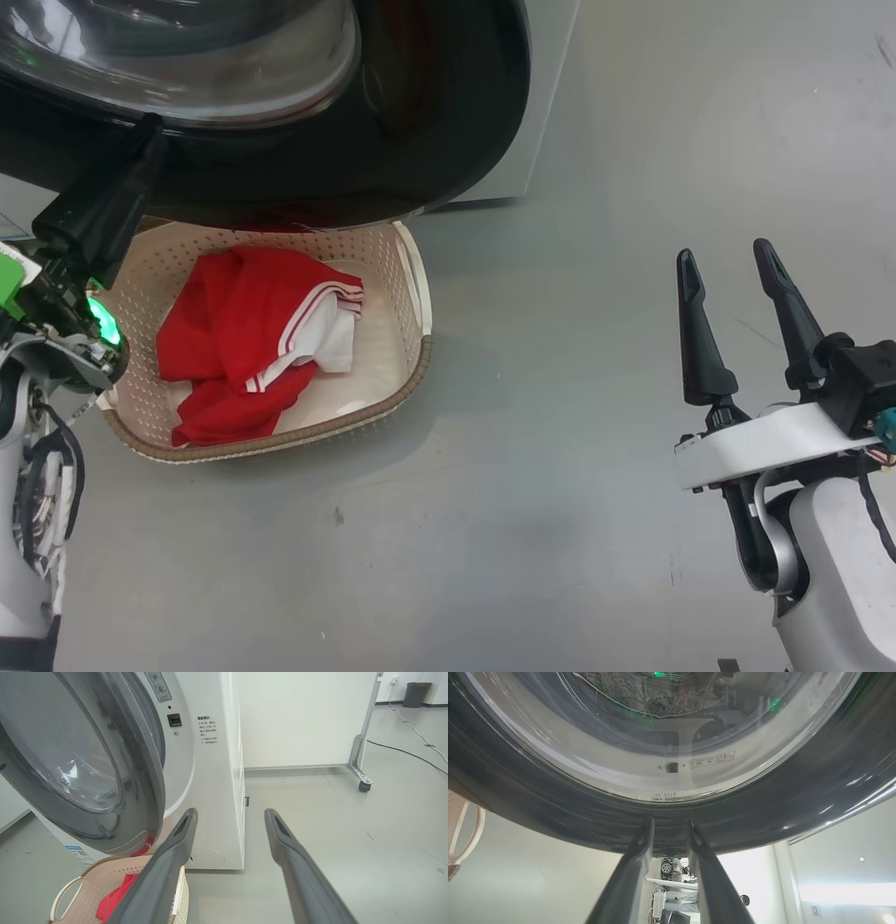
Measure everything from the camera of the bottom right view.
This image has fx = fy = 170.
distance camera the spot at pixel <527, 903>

47.5 centimeters

